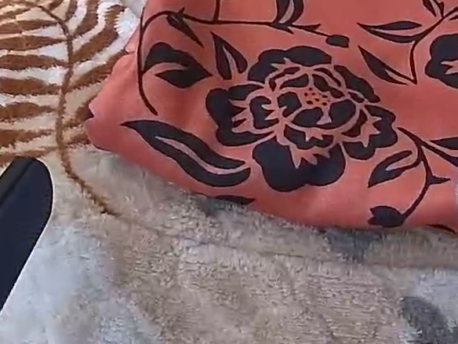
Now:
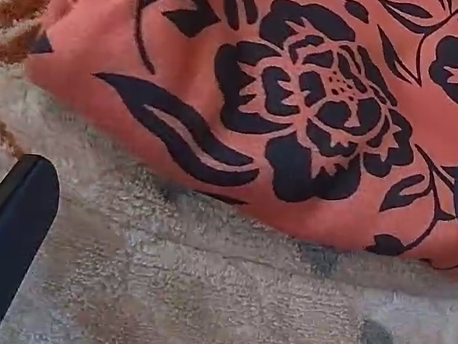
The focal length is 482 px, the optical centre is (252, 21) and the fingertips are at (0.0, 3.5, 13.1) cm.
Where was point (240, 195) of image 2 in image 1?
[244, 193]
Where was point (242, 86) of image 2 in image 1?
[234, 114]
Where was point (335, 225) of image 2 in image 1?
[331, 205]
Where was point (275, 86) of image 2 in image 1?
[259, 109]
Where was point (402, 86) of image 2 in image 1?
[394, 87]
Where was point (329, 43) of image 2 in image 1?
[305, 69]
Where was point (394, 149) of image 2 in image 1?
[376, 135]
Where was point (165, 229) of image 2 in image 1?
[208, 236]
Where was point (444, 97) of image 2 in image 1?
[442, 87]
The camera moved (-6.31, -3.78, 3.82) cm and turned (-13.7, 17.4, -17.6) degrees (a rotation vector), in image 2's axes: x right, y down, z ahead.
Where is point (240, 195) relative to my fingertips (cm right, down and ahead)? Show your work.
Match in image 1: (244, 193)
Lens distortion: small
Without the rotation = (244, 193) rotated by (13.7, -17.4, 17.6) degrees = (62, 46)
Parallax in x = 62 - 240 = -178 px
Pixels from centre = 62 - 252 = -190 px
Depth = (focal length · move right - pixels from centre · move ahead) / parallax = (482 · (-6.31) - (-190) · 3.82) / (-178) = (-3041.42 - (-725.8)) / (-178) = -2315.62 / (-178) = 13.0 cm
Right of the camera ≈ -0.3 cm
Down from the camera ≈ 4.9 cm
Offset = (right, down, depth) - fingertips = (-0.3, 4.9, 13.0) - (0.0, 3.5, 13.1) = (-0.3, 1.4, -0.1) cm
Between the fingers? maybe
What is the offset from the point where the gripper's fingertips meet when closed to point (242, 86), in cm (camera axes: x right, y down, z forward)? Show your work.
Match in image 1: (234, 114)
Lens distortion: small
Without the rotation = (234, 114) rotated by (13.7, -17.4, 17.6) degrees = (73, -33)
Parallax in x = 73 - 242 = -169 px
Pixels from centre = 73 - 252 = -179 px
Depth = (focal length · move right - pixels from centre · move ahead) / parallax = (482 · (-6.31) - (-179) · 3.82) / (-169) = (-3041.42 - (-683.78)) / (-169) = -2357.64 / (-169) = 14.0 cm
Right of the camera = (x - centre x) · depth / focal length = (242 - 252) · 14.0 / 482 = -0.3 cm
Down from the camera = (y - centre y) · depth / focal length = (86 - 21) · 14.0 / 482 = 1.9 cm
Offset = (right, down, depth) - fingertips = (-0.3, 1.9, 14.0) - (0.0, 3.5, 13.1) = (-0.3, -1.6, 0.9) cm
Between the fingers? maybe
